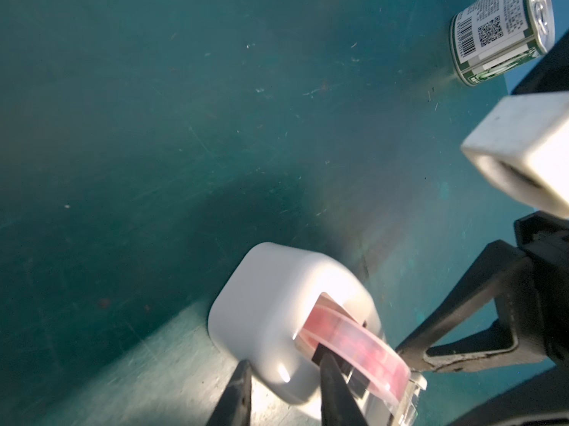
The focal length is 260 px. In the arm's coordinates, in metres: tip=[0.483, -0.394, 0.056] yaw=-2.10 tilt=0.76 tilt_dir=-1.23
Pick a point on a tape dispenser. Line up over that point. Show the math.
Tape dispenser: pixel (265, 293)
Spot straight below the gripper: (287, 347)
Offset right in the image ≈ -0.004 m
Offset up in the image ≈ 0.017 m
Image right, in the arm's axes = (cos(yaw), sin(yaw)) = (cos(-2.10), sin(-2.10)) = (-0.505, -0.863)
Image up, in the arm's axes = (-sin(yaw), cos(yaw)) = (0.863, -0.505)
Move = offset right × image right + offset up × image up = -0.004 × (-0.505, -0.863) + 0.017 × (0.863, -0.505) = (0.017, -0.005) m
Target = tip + move = (0.483, -0.394) + (0.017, -0.005) = (0.500, -0.399) m
Length of the move = √(0.017² + (-0.005)²) = 0.018 m
Lined up to begin with (within 0.02 m)? 0.018 < 0.02, so yes
